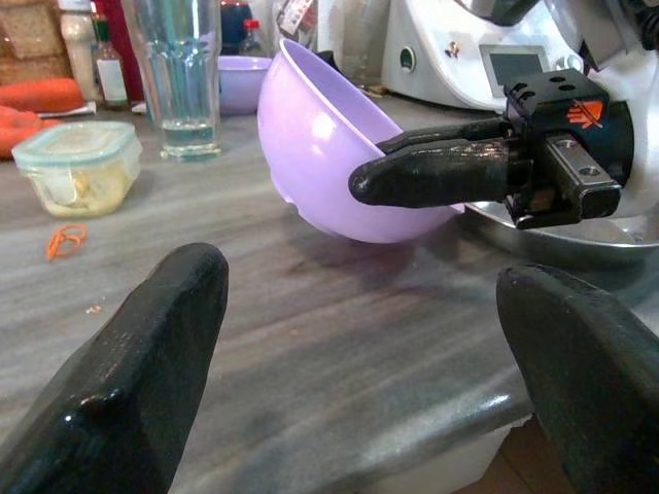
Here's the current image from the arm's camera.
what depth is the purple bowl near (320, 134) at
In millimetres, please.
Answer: 184 millimeters
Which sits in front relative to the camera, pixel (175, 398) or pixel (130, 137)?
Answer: pixel (175, 398)
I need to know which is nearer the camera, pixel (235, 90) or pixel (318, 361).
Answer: pixel (318, 361)
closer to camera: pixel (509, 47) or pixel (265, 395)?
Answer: pixel (265, 395)
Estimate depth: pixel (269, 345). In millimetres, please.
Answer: 184 millimeters
